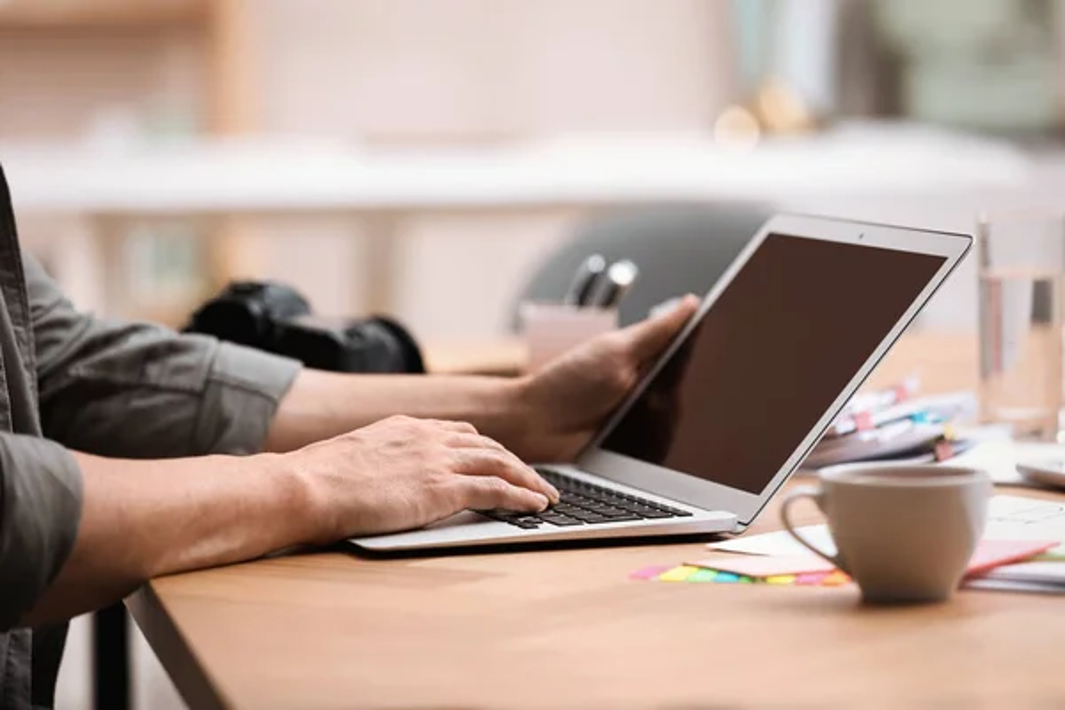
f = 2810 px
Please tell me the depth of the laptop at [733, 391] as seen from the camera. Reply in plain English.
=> 1.84 m.
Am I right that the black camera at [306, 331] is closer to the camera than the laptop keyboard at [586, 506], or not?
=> No.
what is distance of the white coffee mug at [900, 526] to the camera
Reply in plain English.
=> It's about 1.50 m away.
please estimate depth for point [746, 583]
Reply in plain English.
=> Maybe 1.58 m.
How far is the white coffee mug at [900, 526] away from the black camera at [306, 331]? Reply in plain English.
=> Roughly 0.81 m.
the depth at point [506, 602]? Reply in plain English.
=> The camera is 1.54 m from point [506, 602].
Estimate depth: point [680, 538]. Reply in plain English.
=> About 1.70 m.
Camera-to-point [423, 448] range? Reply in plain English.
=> Depth: 1.72 m.
